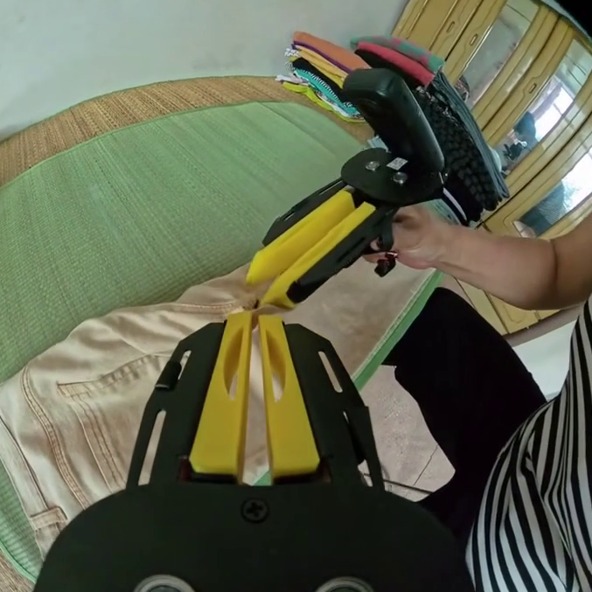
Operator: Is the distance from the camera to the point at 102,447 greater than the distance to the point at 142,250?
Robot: No
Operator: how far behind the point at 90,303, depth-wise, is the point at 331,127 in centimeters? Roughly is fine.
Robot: 41 cm
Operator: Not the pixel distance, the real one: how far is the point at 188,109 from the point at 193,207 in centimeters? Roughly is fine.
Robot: 35 cm
